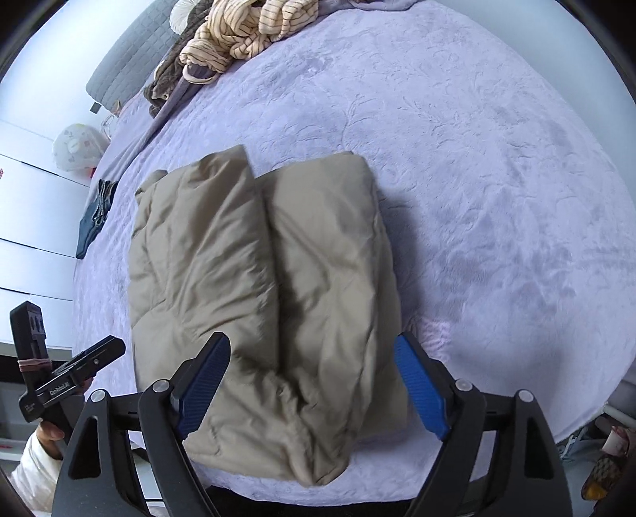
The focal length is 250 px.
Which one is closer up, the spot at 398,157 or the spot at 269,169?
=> The spot at 398,157
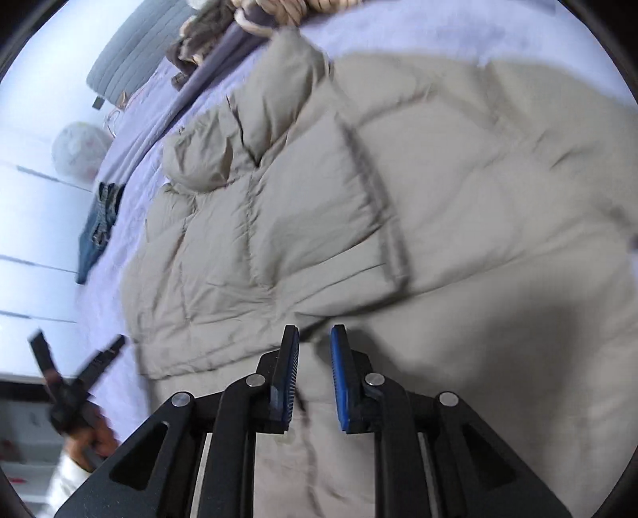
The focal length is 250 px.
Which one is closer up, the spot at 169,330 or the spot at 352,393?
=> The spot at 352,393
